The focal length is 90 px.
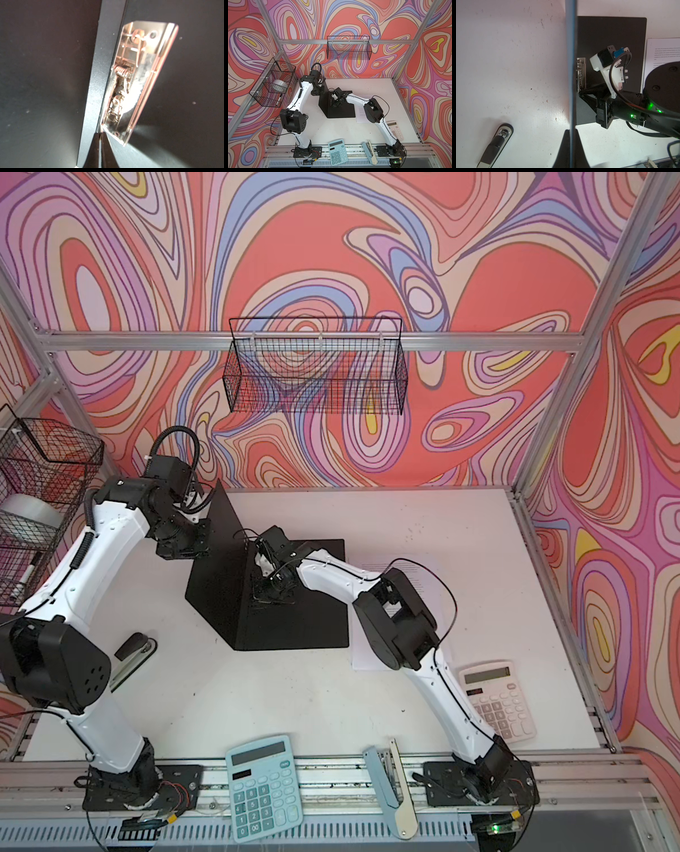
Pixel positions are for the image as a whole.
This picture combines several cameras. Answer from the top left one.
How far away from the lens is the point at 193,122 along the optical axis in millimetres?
69

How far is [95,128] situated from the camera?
4.60 inches

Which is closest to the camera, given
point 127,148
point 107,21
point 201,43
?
point 201,43

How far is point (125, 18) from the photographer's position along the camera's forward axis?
0.071m

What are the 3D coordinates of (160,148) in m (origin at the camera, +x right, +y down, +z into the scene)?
(0.039, 0.050, 0.084)

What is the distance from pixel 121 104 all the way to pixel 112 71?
29 mm

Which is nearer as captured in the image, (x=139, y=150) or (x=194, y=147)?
(x=194, y=147)

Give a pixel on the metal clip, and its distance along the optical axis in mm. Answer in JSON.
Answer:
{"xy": [137, 81], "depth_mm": 77}

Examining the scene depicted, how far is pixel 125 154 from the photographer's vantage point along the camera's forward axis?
103 millimetres

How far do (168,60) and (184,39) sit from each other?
1.2cm

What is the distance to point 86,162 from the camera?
5.9 centimetres

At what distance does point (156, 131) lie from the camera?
0.269ft

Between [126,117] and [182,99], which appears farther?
[126,117]

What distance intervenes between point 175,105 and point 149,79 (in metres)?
0.023

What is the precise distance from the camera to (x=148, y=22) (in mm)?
65

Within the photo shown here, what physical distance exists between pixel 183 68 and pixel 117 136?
76 millimetres

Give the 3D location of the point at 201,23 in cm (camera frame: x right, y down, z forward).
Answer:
(4.5, -2.9, 5.5)

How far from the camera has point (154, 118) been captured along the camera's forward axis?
7.9cm
